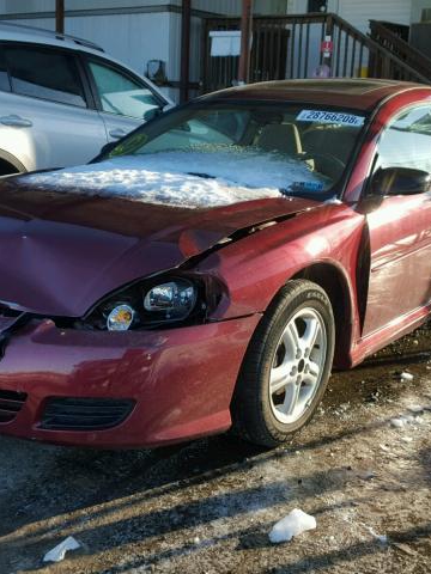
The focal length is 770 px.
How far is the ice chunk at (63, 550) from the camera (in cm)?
260.9
